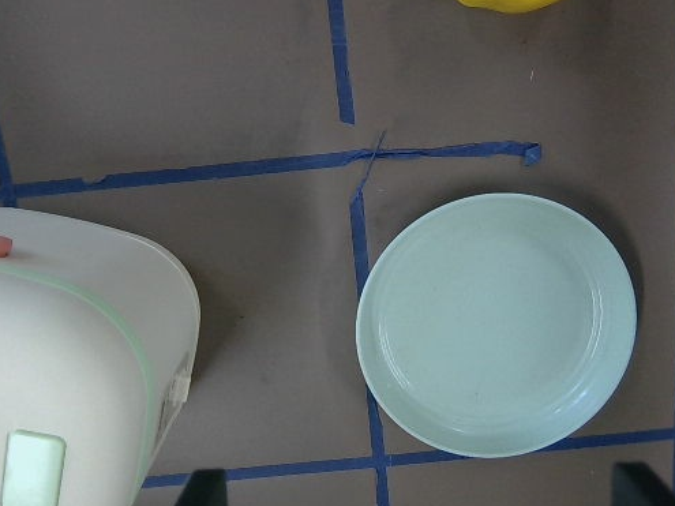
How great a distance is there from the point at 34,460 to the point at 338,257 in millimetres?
234

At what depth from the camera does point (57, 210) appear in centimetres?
46.2

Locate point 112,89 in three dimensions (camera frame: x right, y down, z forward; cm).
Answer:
(-15.3, -11.2, 43.8)

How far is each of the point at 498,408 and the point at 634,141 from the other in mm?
220

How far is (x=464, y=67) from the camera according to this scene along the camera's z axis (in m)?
0.42

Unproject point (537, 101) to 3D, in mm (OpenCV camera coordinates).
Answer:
(138, -105, 427)

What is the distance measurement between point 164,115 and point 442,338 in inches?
10.00

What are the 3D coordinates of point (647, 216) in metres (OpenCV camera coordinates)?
(0.224, -0.027, 0.444)

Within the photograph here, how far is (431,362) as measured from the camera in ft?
1.54

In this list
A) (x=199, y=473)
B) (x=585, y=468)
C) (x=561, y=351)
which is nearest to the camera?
(x=199, y=473)

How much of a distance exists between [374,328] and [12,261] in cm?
23.5

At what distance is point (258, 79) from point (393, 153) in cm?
10.5

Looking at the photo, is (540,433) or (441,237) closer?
(441,237)

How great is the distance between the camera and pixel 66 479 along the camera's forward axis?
0.30 m

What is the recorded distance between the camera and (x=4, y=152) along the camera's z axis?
45.1 cm

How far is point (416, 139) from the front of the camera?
0.44 metres

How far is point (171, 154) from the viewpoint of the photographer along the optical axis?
0.45m

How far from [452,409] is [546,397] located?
0.07 m

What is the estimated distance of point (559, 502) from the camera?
503 mm

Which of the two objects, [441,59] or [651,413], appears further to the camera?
[651,413]

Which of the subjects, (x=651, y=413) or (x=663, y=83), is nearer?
(x=663, y=83)

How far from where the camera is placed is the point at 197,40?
1.401 feet

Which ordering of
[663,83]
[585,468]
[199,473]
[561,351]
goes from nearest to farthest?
[199,473]
[663,83]
[561,351]
[585,468]
